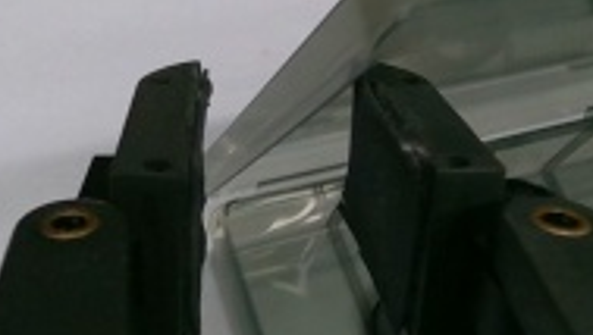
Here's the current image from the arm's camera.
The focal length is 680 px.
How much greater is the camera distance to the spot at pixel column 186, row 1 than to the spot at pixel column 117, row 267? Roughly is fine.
Looks like 9 inches.
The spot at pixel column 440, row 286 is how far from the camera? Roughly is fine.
Somewhere near 3 inches.
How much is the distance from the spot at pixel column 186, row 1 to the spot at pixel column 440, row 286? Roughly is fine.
It's about 9 inches.
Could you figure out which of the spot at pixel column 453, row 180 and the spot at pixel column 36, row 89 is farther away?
The farther one is the spot at pixel column 36, row 89.
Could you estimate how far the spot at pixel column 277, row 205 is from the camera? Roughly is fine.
Depth: 10 inches.
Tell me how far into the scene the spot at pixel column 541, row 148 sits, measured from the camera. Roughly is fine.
Looks like 10 inches.
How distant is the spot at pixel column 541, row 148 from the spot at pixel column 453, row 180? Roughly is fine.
About 8 inches, straight-line.
